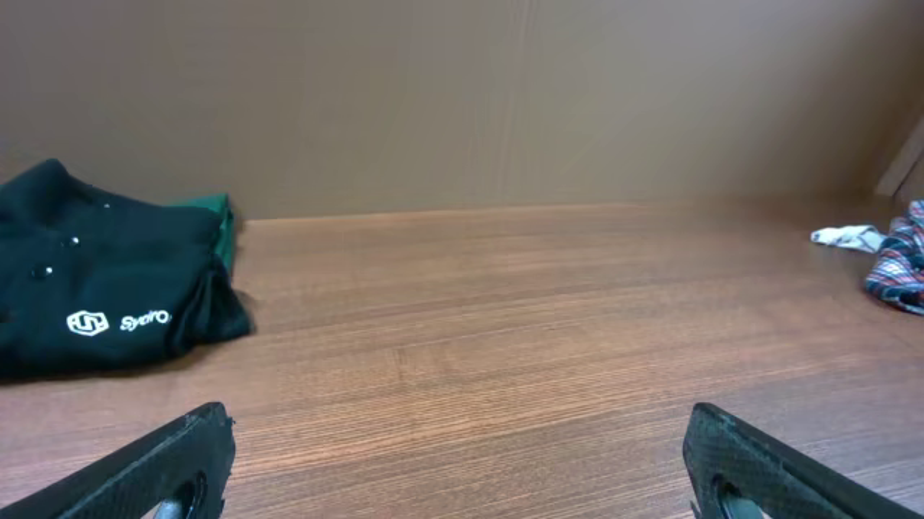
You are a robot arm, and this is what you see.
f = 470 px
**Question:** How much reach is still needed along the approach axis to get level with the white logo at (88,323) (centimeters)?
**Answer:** 20.5

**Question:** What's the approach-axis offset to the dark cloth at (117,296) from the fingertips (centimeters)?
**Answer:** 23.0

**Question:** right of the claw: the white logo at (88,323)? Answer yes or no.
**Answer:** no

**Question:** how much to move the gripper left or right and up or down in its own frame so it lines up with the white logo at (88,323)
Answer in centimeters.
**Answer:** left: 26.7; down: 11.3

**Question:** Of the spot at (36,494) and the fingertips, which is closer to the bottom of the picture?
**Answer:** the spot at (36,494)

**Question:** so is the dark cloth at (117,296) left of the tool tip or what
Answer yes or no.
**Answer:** yes

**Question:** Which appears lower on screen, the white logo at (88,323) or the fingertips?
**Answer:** the fingertips

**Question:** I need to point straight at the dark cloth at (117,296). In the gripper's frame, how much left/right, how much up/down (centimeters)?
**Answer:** left: 26.0; down: 10.6

